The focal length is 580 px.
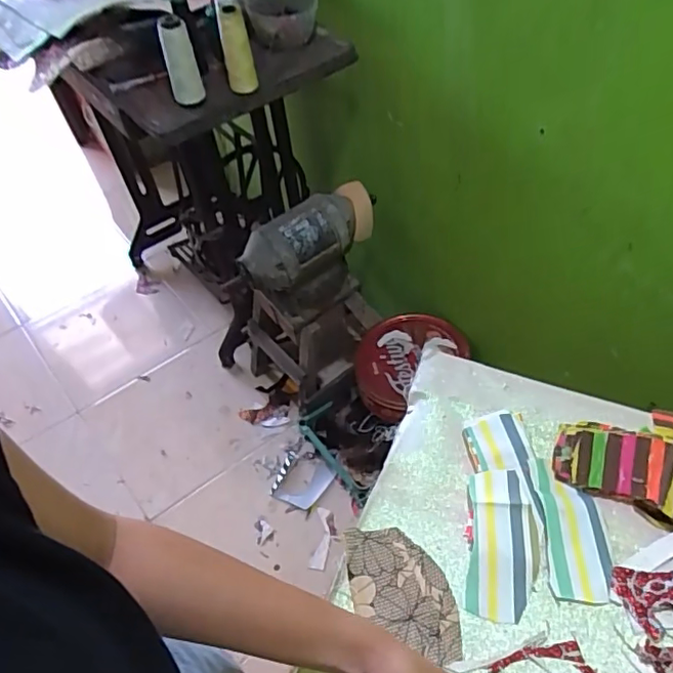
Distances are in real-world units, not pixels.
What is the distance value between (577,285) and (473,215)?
27.9cm

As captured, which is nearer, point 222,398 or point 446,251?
point 446,251

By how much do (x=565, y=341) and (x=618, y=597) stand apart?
706 mm

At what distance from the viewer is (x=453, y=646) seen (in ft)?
1.410

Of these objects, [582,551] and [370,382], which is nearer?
[582,551]

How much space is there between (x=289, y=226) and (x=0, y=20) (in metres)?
0.583

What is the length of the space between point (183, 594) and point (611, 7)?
859 millimetres

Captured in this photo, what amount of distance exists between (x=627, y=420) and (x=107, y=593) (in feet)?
1.597

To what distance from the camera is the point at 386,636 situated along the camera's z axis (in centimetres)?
36.3

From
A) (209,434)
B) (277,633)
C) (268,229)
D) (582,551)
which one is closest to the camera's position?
(277,633)

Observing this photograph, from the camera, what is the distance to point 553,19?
825mm

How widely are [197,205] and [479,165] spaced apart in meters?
0.827

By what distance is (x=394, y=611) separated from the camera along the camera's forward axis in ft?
1.488

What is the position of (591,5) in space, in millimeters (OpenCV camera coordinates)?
(330, -411, 794)

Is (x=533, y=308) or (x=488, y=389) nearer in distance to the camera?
(x=488, y=389)

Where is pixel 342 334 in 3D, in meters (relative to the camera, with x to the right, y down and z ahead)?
(0.024, 0.008, 1.617)

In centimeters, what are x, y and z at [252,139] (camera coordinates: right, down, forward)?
(-17.1, -40.4, 134.2)

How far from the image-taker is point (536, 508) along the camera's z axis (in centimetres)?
48.7

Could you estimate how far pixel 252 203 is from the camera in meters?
1.524

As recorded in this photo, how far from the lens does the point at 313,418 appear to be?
1433 mm

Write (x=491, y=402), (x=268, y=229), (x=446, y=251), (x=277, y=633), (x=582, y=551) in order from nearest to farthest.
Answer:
(x=277, y=633), (x=582, y=551), (x=491, y=402), (x=268, y=229), (x=446, y=251)

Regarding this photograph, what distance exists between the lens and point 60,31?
3.446ft

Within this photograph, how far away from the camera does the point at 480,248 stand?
4.028ft
